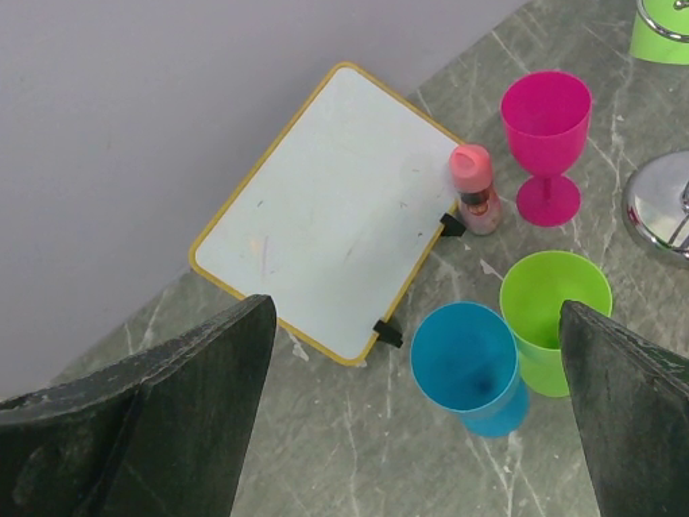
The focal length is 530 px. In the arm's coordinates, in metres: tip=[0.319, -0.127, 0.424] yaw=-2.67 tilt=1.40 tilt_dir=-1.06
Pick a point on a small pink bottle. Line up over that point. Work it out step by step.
Small pink bottle: pixel (471, 168)
Where the gripper would land: (527, 478)
Gap right in the picture ≈ -0.022 m
Gap up in the picture ≈ 0.269 m
Picture right, in the arm's axes = (cos(yaw), sin(yaw)) = (cos(-2.67), sin(-2.67)) = (-0.891, -0.454)
Picture up, in the arm's axes = (-sin(yaw), cos(yaw)) = (0.454, -0.891)
Move = gap right * picture right + gap up * picture up = -0.022 * (-0.891, -0.454) + 0.269 * (0.454, -0.891) = (0.142, -0.230) m
New position = tip + move = (0.319, -0.127) + (0.142, -0.230) = (0.461, -0.357) m
Distance to move = sqrt(0.142^2 + (-0.230)^2) = 0.270 m
Lined up already (within 0.02 m)? 0.270 >= 0.02, so no
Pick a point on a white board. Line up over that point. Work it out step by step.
White board: pixel (331, 227)
Where the gripper would land: (527, 478)
Gap right in the picture ≈ -0.185 m
Gap up in the picture ≈ 0.246 m
Picture right, in the arm's axes = (cos(yaw), sin(yaw)) = (cos(-2.67), sin(-2.67)) = (-0.891, -0.454)
Picture up, in the arm's axes = (-sin(yaw), cos(yaw)) = (0.454, -0.891)
Move = gap right * picture right + gap up * picture up = -0.185 * (-0.891, -0.454) + 0.246 * (0.454, -0.891) = (0.277, -0.135) m
New position = tip + move = (0.319, -0.127) + (0.277, -0.135) = (0.596, -0.262) m
Distance to move = sqrt(0.277^2 + (-0.135)^2) = 0.308 m
Lined up already (within 0.02 m)? 0.308 >= 0.02, so no
